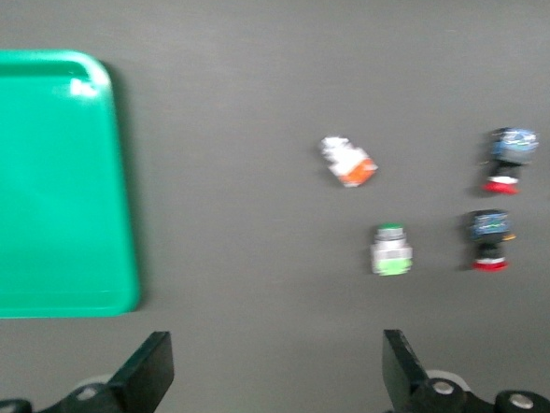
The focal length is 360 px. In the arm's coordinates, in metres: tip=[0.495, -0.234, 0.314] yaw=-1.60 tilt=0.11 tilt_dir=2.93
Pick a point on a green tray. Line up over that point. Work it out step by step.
Green tray: at (67, 256)
Going straight down, the gripper lands at: (298, 218)
Error right in the picture ≈ -0.316 m
Error up in the picture ≈ -0.047 m
Picture right, in the arm's axes = (cos(yaw), sin(yaw)) = (cos(-1.60), sin(-1.60)) = (-0.029, -1.000)
Picture up, in the arm's axes = (-sin(yaw), cos(yaw)) = (1.000, -0.029)
Move = error right · picture right + error up · picture up = -0.316 · (-0.029, -1.000) + (-0.047) · (1.000, -0.029) = (-0.038, 0.317) m
Target = tip + move = (0.495, -0.234) + (-0.038, 0.317) = (0.457, 0.083) m
Distance to move = √((-0.038)² + 0.317²) = 0.319 m
Lined up already (within 0.02 m)? 0.319 ≥ 0.02, so no
